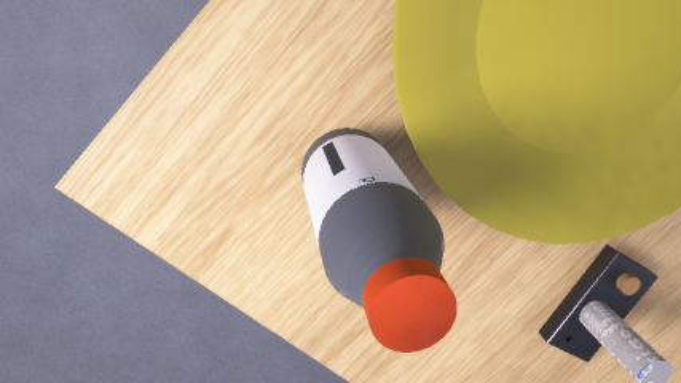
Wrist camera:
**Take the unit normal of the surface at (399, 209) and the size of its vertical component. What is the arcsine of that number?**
approx. 22 degrees

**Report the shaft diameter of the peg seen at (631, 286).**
approx. 1.3 cm

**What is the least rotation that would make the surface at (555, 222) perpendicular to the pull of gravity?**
approx. 26 degrees

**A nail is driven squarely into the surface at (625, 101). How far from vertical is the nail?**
approx. 0 degrees

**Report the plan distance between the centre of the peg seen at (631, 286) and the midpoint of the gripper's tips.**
approx. 20.9 cm

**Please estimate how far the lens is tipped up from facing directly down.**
approx. 22 degrees

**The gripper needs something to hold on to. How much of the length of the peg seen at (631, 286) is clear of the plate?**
approx. 0.7 cm

